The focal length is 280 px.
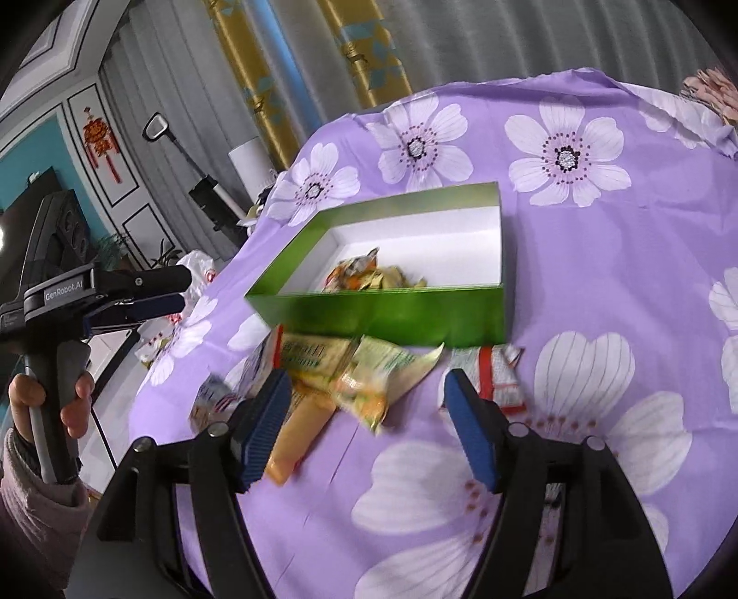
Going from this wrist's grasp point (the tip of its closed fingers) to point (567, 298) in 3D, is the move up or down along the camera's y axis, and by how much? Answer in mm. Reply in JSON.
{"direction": "up", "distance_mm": 39}

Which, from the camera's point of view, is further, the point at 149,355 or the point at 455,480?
the point at 149,355

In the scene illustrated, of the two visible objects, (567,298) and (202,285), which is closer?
(567,298)

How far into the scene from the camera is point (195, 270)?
784mm

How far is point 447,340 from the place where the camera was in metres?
0.23

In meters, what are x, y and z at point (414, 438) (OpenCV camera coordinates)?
(0.032, 0.102, 0.190)

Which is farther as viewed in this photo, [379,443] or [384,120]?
[384,120]

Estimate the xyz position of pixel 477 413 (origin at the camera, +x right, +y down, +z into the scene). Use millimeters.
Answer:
(35, 37, 84)

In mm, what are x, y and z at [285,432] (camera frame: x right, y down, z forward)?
(-67, 103, 199)

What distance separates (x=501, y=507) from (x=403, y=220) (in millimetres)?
381

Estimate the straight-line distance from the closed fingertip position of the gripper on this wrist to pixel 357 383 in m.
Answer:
0.07

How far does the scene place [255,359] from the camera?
27.5cm

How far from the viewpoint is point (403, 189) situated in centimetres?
58.6

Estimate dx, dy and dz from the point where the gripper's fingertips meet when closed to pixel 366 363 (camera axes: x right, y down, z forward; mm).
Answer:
(-5, 12, 89)

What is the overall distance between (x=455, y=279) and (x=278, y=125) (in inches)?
46.82

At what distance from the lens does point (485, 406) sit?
87 millimetres

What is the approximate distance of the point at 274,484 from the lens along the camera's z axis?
18.9 centimetres

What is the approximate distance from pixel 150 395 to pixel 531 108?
820 millimetres

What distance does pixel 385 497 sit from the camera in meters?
0.16

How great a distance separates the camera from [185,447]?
6.7 centimetres

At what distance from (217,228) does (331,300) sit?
1376mm

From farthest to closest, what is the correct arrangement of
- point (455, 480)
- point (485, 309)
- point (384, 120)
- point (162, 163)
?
point (162, 163) > point (384, 120) > point (485, 309) > point (455, 480)

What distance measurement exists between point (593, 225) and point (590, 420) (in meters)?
0.27

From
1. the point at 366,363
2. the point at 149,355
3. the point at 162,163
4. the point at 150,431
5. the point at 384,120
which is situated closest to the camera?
the point at 366,363

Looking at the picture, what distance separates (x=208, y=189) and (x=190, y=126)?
1.766 feet

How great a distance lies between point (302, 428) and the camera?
20.6 cm

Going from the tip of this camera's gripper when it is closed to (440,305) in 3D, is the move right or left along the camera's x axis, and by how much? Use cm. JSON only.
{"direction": "right", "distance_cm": 5.1}
